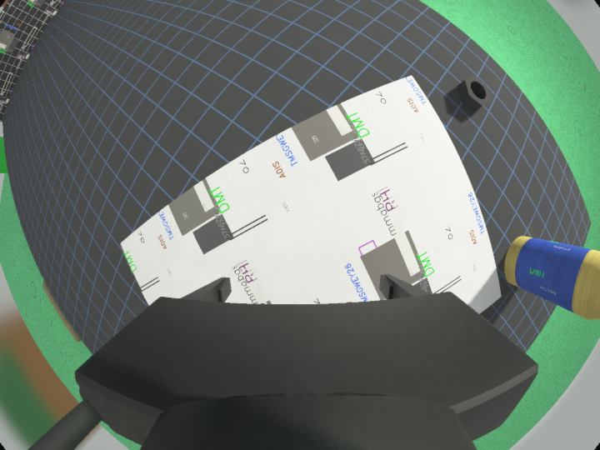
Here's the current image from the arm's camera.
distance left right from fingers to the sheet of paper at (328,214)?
About 1.6 cm right.
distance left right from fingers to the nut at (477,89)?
About 14.8 cm right.
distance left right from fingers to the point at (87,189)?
About 23.6 cm left.
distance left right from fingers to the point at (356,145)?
About 3.5 cm right.
